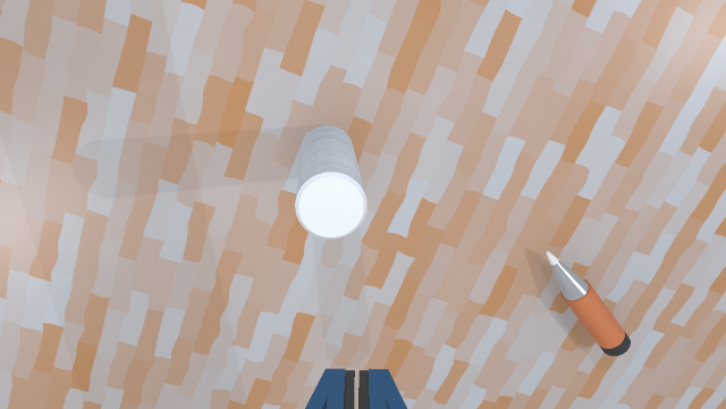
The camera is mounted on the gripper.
Which has the lower depth value, the surface at (x=703, y=248) or the cylinder @ (x=329, y=185)?
Answer:
The cylinder @ (x=329, y=185).
depth from camera for the surface at (x=163, y=151)
Answer:
10.4 inches.
Where along the depth axis is the marker @ (x=590, y=309), counting from the camera?
Answer:
11.9 inches.
Find the depth of the surface at (x=279, y=325).
Answer:
12.1 inches.
What's the depth to the surface at (x=183, y=205)?
Answer:
10.9 inches.
